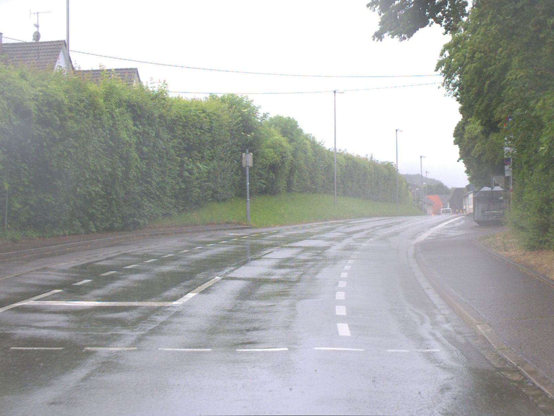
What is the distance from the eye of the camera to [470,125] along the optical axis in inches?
432

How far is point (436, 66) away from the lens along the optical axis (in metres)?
11.1

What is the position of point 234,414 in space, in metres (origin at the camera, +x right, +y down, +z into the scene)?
(-0.25, 1.19, 6.89)

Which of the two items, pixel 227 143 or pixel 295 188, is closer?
pixel 227 143

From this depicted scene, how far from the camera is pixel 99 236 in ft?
120

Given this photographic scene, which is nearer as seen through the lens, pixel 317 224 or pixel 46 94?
pixel 46 94

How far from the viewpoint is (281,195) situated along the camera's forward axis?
6424cm

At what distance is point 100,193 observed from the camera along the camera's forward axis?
3623 centimetres

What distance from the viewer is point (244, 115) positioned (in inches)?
2115

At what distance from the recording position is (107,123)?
35.7m

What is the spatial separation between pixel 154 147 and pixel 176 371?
101 feet

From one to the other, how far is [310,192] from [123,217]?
36.0m

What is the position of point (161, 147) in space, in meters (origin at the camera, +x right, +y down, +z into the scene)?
(-4.06, -2.10, 41.87)

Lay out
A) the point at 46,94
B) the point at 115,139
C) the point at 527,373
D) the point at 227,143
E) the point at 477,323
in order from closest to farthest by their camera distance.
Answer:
the point at 527,373 < the point at 477,323 < the point at 46,94 < the point at 115,139 < the point at 227,143

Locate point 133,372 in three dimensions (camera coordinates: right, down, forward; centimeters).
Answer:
(-120, 136, 991)

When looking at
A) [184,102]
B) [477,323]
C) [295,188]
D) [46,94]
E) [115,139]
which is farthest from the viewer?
[295,188]

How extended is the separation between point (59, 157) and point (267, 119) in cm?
2483

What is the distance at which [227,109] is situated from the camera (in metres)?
49.8

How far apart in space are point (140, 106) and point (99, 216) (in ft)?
15.9

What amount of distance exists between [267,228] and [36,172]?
1941cm

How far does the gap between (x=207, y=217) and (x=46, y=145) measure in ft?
53.5

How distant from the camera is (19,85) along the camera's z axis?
2935 centimetres

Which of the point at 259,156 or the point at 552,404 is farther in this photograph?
the point at 259,156
